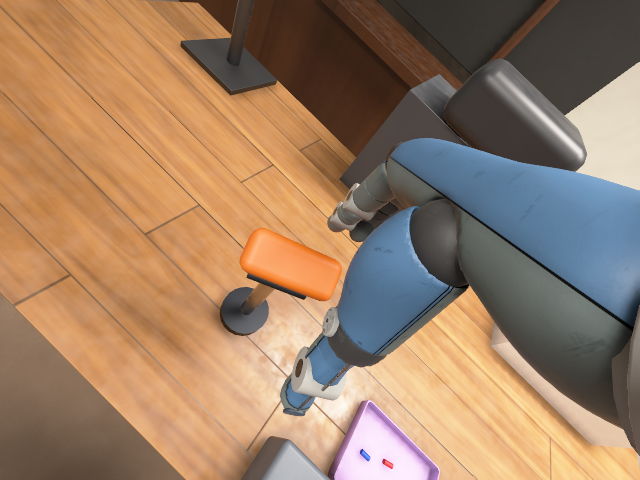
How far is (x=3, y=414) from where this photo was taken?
85.2cm

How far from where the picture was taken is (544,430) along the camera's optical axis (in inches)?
33.17

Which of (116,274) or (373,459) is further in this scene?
(373,459)

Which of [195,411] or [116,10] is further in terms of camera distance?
[116,10]

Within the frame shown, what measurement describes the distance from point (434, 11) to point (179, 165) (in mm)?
2415

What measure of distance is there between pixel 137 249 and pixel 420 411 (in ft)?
2.471

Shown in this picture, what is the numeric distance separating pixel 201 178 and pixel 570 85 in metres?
2.548

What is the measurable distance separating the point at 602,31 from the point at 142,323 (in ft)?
9.249

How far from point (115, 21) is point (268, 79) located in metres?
0.479

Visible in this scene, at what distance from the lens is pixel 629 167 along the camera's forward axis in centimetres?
218.3

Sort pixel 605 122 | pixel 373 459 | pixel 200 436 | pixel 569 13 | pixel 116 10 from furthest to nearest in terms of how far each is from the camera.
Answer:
1. pixel 605 122
2. pixel 569 13
3. pixel 116 10
4. pixel 373 459
5. pixel 200 436

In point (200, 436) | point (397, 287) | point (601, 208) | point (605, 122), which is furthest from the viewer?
point (605, 122)

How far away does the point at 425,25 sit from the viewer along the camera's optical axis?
2152 millimetres

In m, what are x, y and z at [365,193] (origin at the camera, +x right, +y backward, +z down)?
(0.038, -0.226, -0.039)

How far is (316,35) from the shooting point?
1.758 meters

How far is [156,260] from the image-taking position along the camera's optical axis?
1.851ft

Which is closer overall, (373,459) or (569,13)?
(373,459)

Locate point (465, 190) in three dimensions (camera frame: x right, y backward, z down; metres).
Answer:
(0.055, -0.103, -0.019)

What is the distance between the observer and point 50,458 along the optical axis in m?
0.853

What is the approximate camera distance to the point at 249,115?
91.4cm

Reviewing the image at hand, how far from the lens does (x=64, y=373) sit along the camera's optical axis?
0.956 metres

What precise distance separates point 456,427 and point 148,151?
1048mm

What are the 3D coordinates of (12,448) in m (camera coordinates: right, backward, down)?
(-0.934, -0.829, 0.633)
